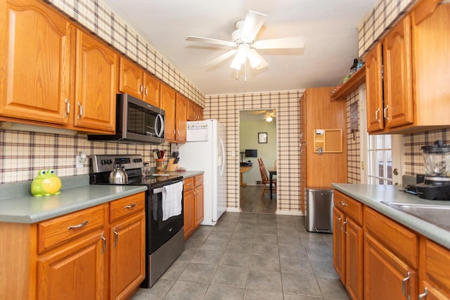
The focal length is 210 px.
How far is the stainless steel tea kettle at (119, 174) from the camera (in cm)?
190.0
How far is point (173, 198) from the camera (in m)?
2.105
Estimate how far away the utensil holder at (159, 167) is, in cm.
296.6
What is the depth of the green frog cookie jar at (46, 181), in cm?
134.8
